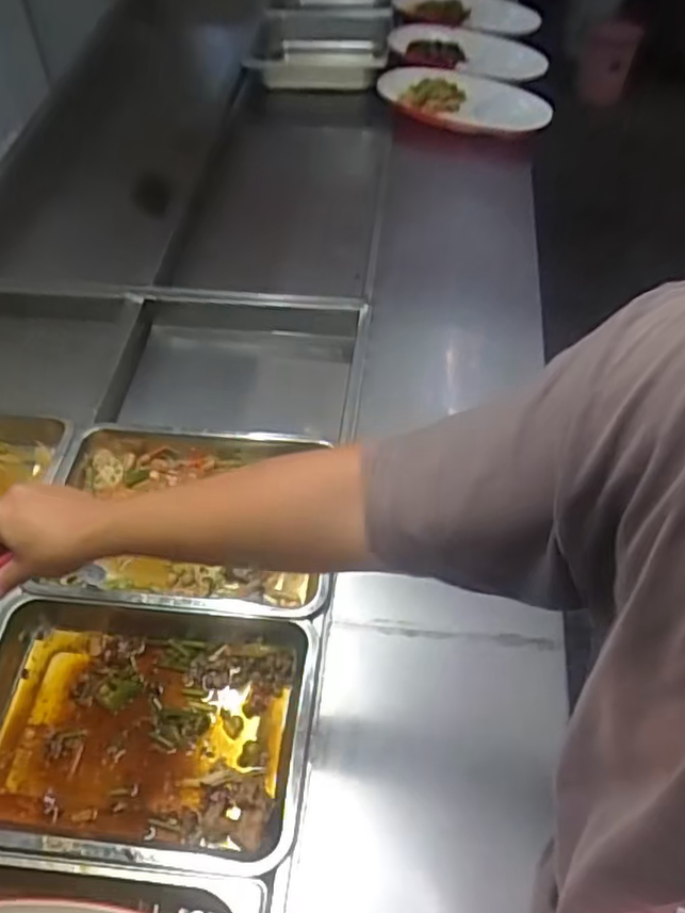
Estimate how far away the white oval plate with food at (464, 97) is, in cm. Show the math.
Edge pixels: (376, 87), (553, 116)
True span: about 34.4 cm
Apparent span = sqrt((553 - 376)^2 + (116 - 87)^2) = 179 px
Focal length: about 720 px
Distance from the camera = focal length * true span / apparent span = 720 * 34.4 / 179 = 138.4 cm
